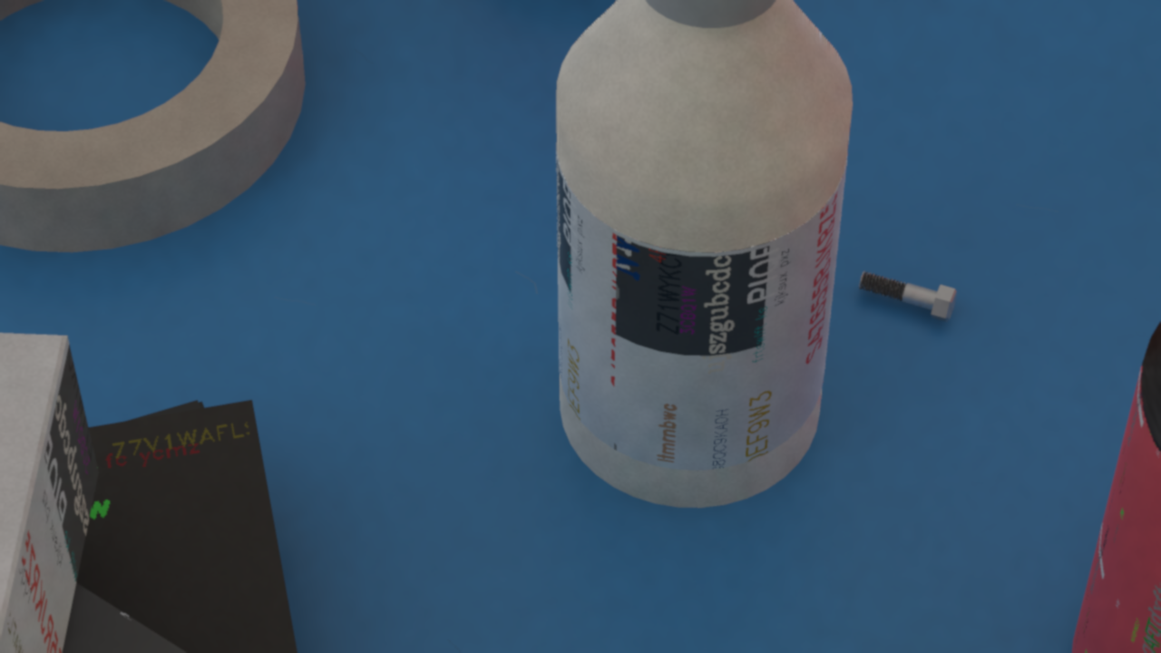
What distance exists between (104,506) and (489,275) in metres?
0.132

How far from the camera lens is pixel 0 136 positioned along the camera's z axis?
0.697 m

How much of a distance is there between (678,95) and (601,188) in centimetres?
2.9

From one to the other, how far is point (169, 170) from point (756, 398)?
0.546 feet

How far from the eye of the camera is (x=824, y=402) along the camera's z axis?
2.210 ft

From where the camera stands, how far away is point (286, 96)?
719 mm

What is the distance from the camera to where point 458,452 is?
66.4 centimetres

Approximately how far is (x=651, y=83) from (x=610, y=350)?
7.7 centimetres

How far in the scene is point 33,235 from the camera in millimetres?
700

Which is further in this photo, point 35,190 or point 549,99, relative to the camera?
point 549,99

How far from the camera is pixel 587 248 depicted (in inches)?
23.63

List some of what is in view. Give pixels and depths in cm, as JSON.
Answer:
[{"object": "bolt", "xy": [912, 294], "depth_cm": 68.8}]

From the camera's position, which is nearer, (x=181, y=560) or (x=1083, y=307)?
(x=181, y=560)

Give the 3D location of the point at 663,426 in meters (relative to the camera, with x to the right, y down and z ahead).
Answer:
(0.019, 0.023, 0.631)

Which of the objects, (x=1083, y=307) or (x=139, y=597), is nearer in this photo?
(x=139, y=597)

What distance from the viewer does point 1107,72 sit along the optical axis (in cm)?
74.5

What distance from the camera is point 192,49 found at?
2.462 feet

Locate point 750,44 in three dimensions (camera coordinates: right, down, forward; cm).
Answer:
(3.4, -5.7, 56.2)
